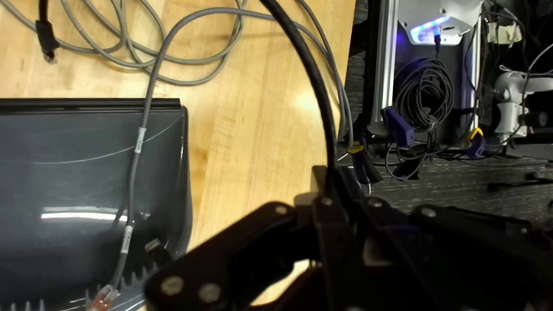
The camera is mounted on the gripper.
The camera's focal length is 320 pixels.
camera depth of the surface at (139, 62) ... 34.0 centimeters
line length the surface at (237, 181) to the surface at (438, 71) ... 50.3 centimeters
depth to the surface at (237, 181) ... 39.1 centimeters
more distant of the surface at (438, 71) / the surface at (419, 229) ... The surface at (438, 71)
lens-to-surface at (273, 115) distance ... 41.3 centimeters
the surface at (122, 275) depth from viewpoint ... 27.0 centimeters
the surface at (87, 265) depth ... 31.0 centimeters
Distance (the surface at (273, 115), the surface at (122, 275)) ... 24.6 centimeters
